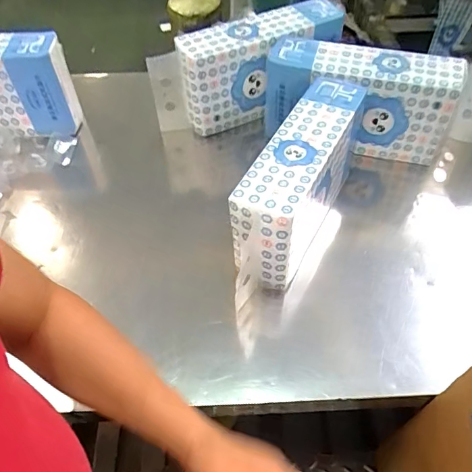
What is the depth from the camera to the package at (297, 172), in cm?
67.8
